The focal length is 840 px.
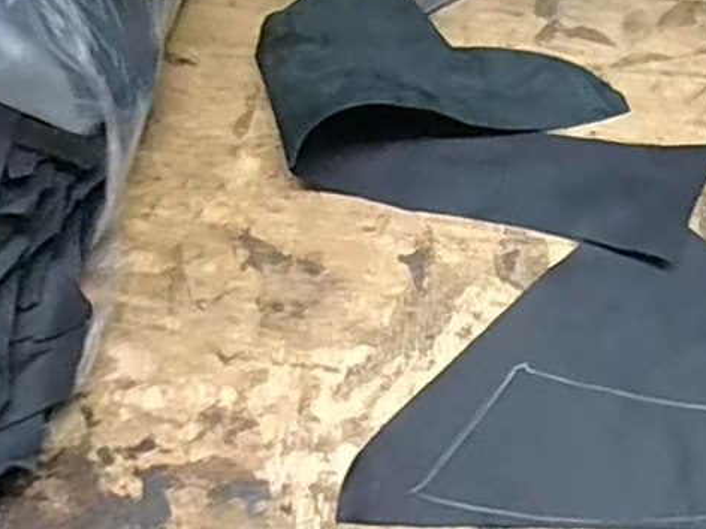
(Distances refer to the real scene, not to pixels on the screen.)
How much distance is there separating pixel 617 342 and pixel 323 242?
0.152 m

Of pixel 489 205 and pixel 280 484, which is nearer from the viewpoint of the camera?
pixel 280 484

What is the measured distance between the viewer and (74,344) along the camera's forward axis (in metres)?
0.401

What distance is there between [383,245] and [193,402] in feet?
0.374

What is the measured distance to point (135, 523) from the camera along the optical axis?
37.6 centimetres

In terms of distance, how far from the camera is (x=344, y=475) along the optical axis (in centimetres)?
37.4

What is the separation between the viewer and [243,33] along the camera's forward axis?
1.639 feet

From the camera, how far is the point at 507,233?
42.0 cm

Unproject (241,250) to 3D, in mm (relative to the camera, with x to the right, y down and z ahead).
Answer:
(-52, -8, 432)

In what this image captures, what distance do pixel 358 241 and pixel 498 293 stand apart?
0.076 metres

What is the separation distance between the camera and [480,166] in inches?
17.27

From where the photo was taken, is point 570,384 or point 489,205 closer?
point 570,384

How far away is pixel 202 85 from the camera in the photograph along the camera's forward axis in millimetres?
485

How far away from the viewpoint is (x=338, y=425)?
38.5 cm

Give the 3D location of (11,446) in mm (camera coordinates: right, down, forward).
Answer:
(-132, 71, 367)

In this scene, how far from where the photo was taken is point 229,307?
1.372 feet

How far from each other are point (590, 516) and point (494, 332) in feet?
0.308

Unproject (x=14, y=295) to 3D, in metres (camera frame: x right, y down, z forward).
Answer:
(-0.134, 0.011, 0.374)

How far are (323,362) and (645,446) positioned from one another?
15.1 cm

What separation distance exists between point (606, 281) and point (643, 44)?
162 mm
